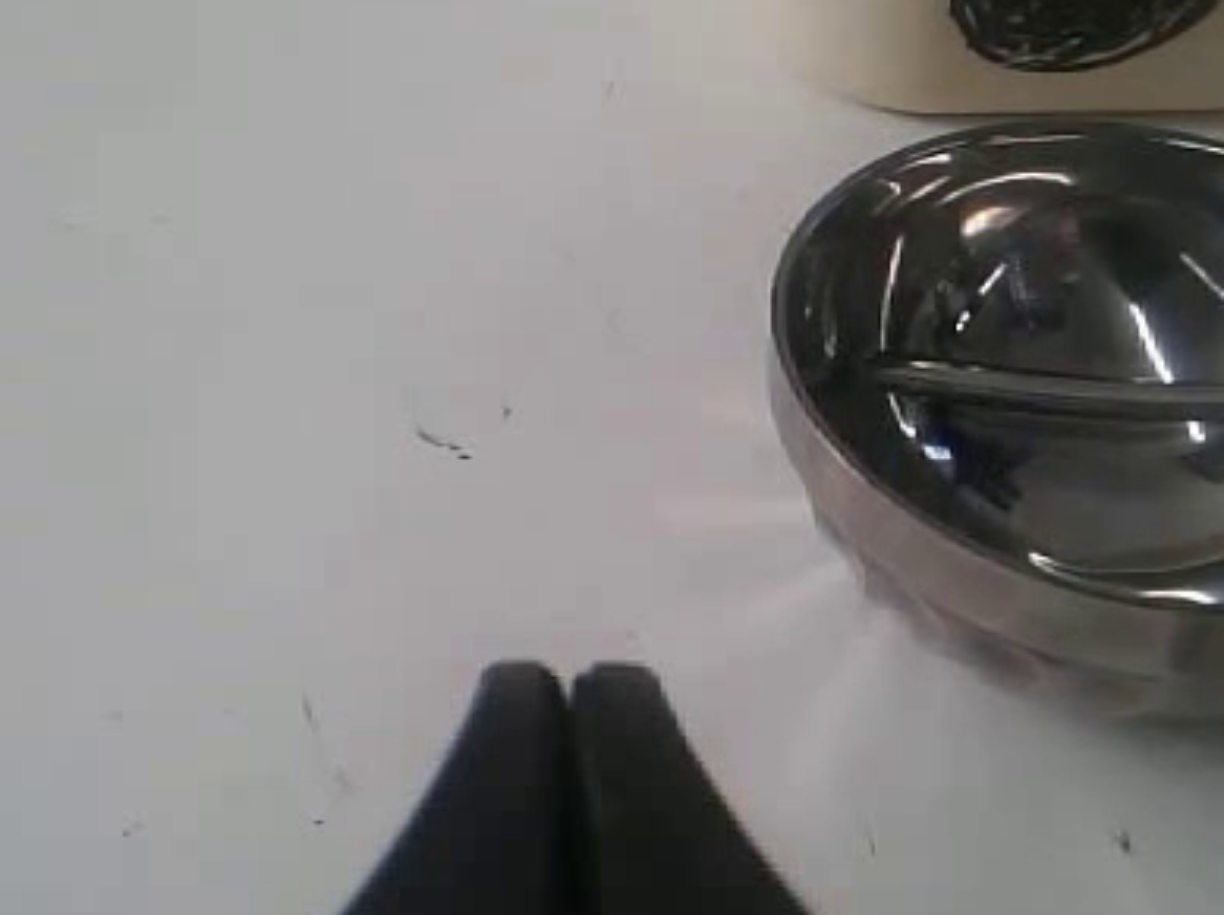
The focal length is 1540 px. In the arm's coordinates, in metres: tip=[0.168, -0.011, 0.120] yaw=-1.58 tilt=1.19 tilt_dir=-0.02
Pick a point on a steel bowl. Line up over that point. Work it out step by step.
Steel bowl: pixel (1150, 438)
Going straight down, the gripper lands: below the image
Error right in the image ~ 0.104 m
Error up in the image ~ 0.122 m
Image right, in the arm's axes = (cos(yaw), sin(yaw)) = (cos(-1.58), sin(-1.58)) = (-0.009, -1.000)
Image up, in the arm's axes = (-sin(yaw), cos(yaw)) = (1.000, -0.009)
Move = error right * image right + error up * image up = 0.104 * (-0.009, -1.000) + 0.122 * (1.000, -0.009) = (0.121, -0.105) m
Target = tip + move = (0.168, -0.011) + (0.121, -0.105) = (0.289, -0.116) m
Distance to move = sqrt(0.121**2 + (-0.105)**2) = 0.160 m
Lined up already (within 0.02 m)? 0.160 >= 0.02, so no
